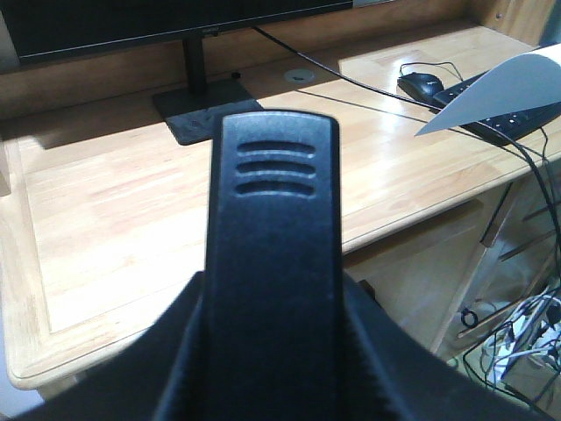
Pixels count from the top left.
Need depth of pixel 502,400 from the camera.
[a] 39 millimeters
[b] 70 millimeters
[b] 70 millimeters
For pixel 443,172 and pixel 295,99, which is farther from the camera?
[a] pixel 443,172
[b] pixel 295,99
[b] pixel 295,99
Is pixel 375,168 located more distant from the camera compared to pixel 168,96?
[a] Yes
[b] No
[b] No
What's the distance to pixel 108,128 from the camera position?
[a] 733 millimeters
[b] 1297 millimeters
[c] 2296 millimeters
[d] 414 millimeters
[a] 733 millimeters
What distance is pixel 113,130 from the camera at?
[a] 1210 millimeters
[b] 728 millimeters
[b] 728 millimeters
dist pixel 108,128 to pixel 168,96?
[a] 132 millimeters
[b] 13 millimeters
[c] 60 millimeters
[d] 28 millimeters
[a] 132 millimeters
